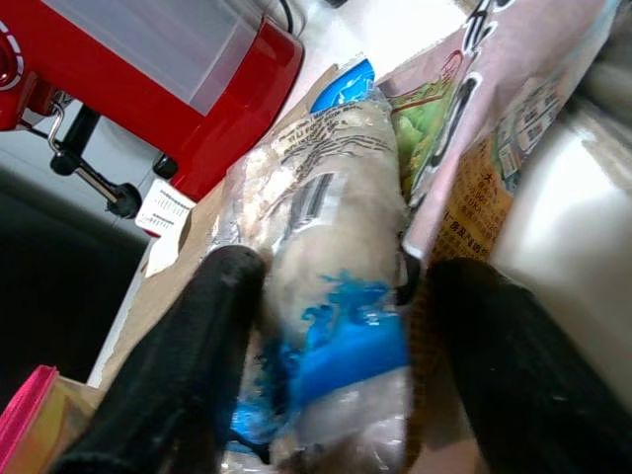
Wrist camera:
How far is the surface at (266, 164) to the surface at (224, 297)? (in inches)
3.2in.
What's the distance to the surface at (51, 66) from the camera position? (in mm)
333mm.
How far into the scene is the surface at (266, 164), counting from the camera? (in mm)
148mm.
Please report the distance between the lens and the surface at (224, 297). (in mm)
76mm.
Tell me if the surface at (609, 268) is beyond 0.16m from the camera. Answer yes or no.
No.
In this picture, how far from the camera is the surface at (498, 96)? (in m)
0.089m.
